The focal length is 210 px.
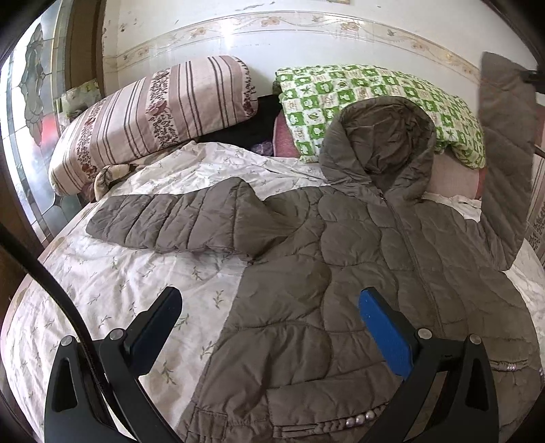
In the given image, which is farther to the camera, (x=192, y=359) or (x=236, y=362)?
(x=192, y=359)

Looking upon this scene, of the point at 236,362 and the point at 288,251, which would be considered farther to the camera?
the point at 288,251

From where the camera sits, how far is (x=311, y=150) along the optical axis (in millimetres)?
473

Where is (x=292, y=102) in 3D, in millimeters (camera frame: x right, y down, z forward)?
(51, -314, 456)

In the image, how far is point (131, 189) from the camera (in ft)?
1.494

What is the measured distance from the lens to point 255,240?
26.4 cm

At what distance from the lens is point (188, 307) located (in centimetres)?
22.6

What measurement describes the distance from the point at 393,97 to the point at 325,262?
343mm

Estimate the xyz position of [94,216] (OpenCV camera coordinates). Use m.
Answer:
(-0.386, -0.026, 0.338)

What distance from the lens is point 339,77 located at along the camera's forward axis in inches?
16.31

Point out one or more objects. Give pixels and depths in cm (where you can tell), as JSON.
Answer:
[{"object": "striped pillow", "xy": [153, 116], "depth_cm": 43.6}, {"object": "jacket", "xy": [358, 290]}, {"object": "bed", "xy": [119, 273], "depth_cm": 25.5}]

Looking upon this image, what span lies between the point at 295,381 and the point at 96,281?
31.0 centimetres

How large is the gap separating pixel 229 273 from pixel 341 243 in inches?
6.36

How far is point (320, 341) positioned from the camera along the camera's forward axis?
173 millimetres

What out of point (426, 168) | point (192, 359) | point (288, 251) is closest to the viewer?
point (192, 359)

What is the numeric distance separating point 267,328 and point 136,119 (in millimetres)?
584

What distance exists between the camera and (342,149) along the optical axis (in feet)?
1.261

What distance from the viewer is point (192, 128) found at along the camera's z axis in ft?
1.643
